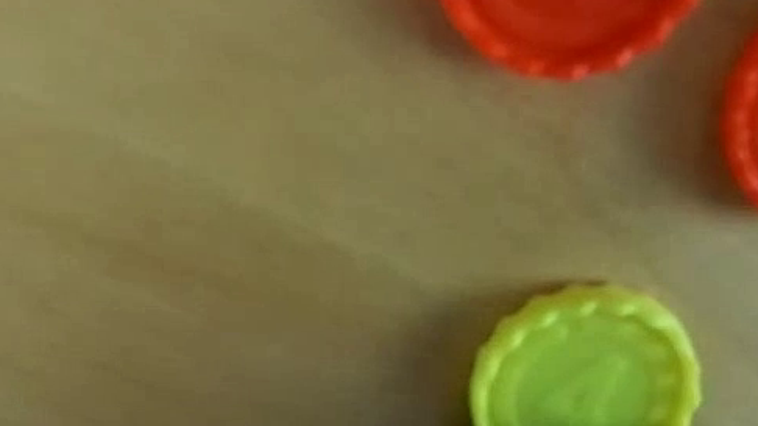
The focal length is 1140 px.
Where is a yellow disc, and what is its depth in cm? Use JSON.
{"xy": [585, 386], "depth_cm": 15.9}
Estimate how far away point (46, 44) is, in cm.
13.4
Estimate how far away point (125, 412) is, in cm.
16.3
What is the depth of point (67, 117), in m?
0.139
